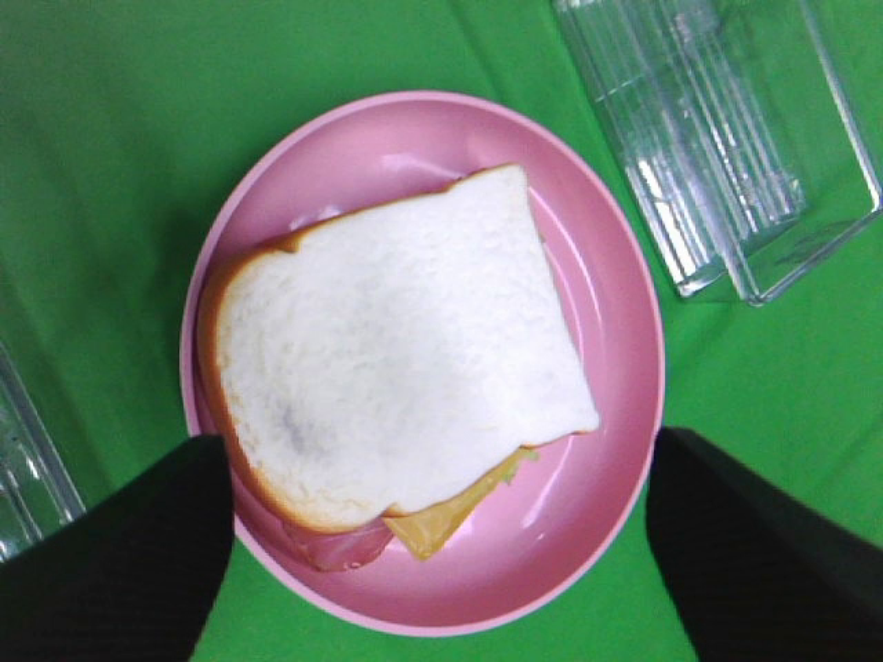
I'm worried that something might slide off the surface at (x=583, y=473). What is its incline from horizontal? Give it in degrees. 41
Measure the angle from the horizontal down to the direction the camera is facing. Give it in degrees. 62
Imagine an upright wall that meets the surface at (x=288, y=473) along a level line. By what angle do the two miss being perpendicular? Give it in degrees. 11
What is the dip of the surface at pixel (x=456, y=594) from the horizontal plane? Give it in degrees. 50
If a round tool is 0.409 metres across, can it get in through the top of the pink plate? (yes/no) No.
